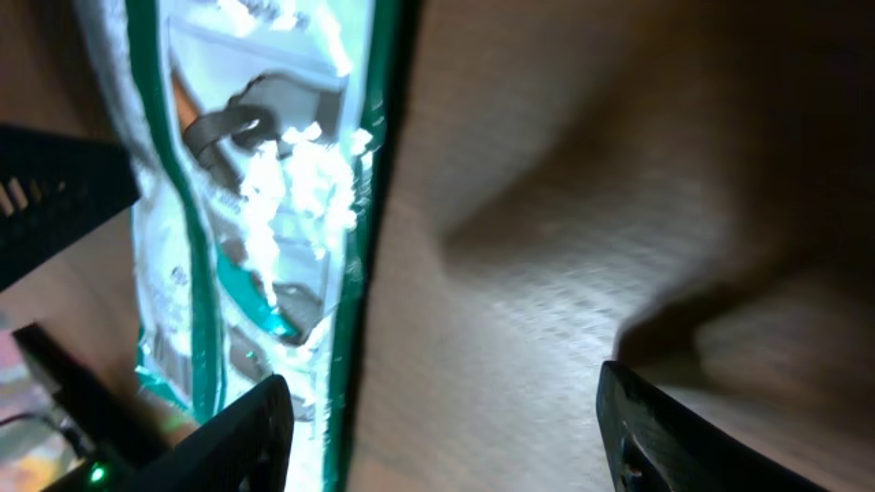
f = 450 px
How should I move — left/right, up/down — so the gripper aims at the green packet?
left by 5.2 centimetres, up by 6.1 centimetres
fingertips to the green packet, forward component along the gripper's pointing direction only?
around 6.0 centimetres
